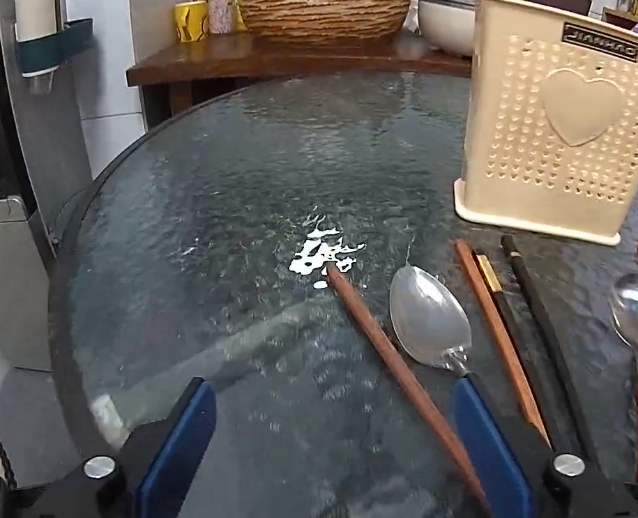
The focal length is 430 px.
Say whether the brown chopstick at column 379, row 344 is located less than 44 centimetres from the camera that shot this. Yes.
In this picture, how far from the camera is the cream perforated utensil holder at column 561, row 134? The depth is 23.5 centimetres.
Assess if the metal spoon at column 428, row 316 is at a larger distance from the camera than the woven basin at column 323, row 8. No.
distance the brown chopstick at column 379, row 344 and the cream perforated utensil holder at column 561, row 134 Straight line: 17.9 centimetres.
